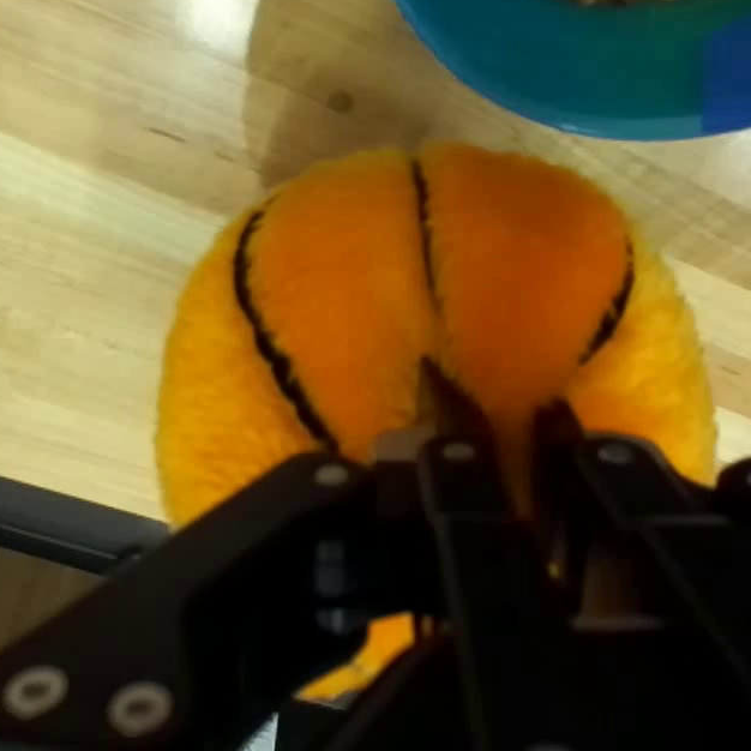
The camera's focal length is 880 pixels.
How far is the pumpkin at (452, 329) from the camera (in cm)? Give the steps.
Real span ≈ 9.8 cm
Opposite edges: (169, 339), (692, 322)
Span in the image = √((692 − 169)² + (339 − 322)²) = 523 px
Distance = focal length × real span ÷ span in the image = 880 × 9.8 ÷ 523 = 16.5 cm
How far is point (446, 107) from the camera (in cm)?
24.5
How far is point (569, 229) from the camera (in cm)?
16.6
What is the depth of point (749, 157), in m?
0.25
